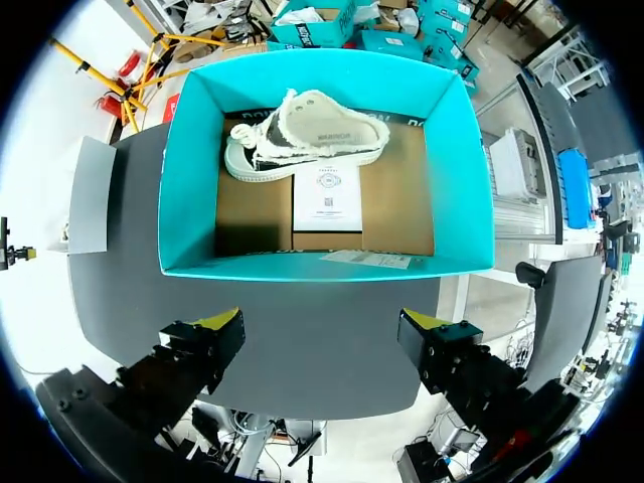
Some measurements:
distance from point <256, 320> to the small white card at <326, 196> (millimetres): 252
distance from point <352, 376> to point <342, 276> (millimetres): 284
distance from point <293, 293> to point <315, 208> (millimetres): 147
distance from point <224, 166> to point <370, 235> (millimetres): 289
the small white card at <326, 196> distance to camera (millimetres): 351
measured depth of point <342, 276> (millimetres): 201
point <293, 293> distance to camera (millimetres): 350
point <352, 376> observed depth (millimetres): 353
